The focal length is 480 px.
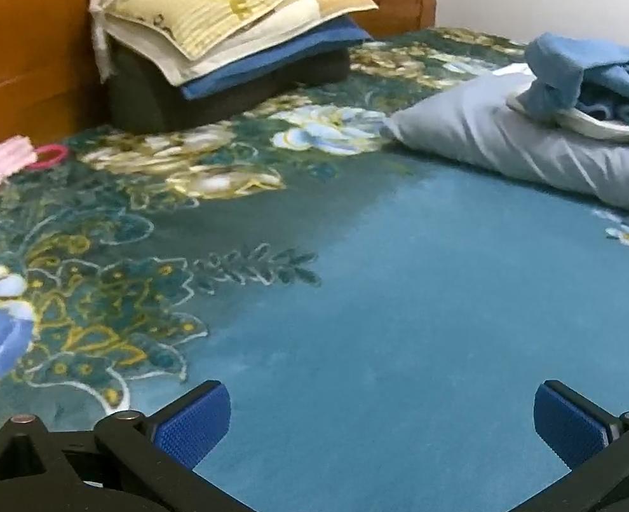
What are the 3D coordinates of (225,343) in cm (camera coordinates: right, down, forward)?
(-5.5, 5.2, 28.3)

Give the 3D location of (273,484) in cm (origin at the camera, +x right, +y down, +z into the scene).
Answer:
(-2.2, 10.4, 20.1)

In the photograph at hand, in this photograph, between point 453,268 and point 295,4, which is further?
point 295,4

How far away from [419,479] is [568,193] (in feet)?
1.28

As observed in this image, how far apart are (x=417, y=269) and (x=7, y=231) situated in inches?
15.39

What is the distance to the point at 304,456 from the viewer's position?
214 mm

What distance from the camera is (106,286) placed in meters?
0.34

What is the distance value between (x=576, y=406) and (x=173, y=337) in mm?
240

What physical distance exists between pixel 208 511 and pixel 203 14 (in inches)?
24.28

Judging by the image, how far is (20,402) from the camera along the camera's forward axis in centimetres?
23.9

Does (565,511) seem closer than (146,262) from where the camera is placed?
Yes

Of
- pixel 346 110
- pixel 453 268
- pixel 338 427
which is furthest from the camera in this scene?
pixel 346 110

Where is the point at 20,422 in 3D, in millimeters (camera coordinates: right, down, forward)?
(-68, 36, 88)

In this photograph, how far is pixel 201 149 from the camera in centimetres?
57.6

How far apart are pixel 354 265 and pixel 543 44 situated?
0.32 m

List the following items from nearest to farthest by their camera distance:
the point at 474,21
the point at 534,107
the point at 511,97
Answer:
1. the point at 534,107
2. the point at 511,97
3. the point at 474,21

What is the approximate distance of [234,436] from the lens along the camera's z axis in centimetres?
22.5

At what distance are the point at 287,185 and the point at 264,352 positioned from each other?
0.25 meters

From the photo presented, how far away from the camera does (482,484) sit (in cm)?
19.4

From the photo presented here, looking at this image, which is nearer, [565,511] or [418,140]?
[565,511]

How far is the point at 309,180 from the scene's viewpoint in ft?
1.64

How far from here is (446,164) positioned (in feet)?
1.72

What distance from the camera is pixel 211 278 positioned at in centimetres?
34.0
